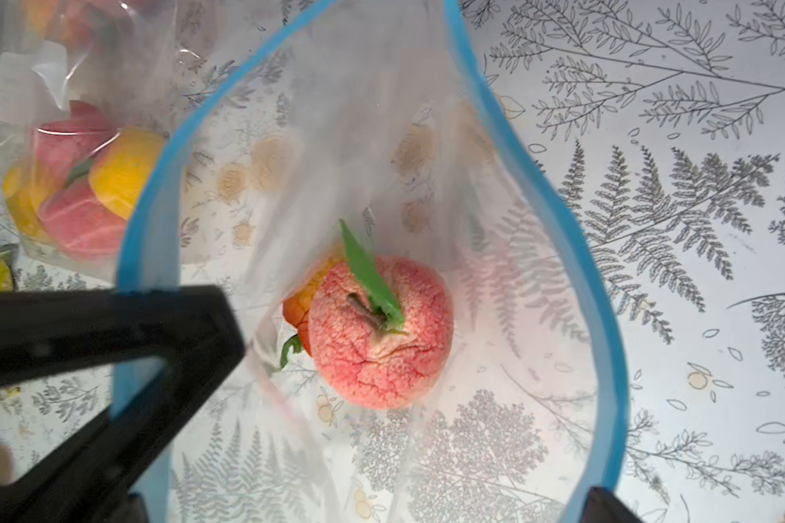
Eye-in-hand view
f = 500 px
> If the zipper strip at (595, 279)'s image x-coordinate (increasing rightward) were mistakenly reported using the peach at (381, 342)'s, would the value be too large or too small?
too small
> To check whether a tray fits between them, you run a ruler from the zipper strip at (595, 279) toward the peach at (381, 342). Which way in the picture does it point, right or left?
left
